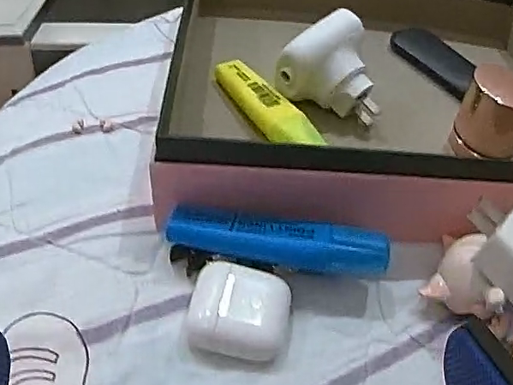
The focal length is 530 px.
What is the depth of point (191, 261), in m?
0.247
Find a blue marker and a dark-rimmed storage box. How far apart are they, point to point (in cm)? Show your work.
Blue marker: at (303, 247), depth ≈ 23.2 cm
Dark-rimmed storage box: at (389, 177), depth ≈ 23.7 cm
Difference in the image plane ≈ 5.1 cm
Depth difference = 23.7 − 23.2 = 0.5 cm
Distance = √(difference in the image plane² + depth difference²) = √(5.1² + 0.5²) = 5.1 cm
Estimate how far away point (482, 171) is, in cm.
23.3
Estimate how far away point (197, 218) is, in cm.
24.6
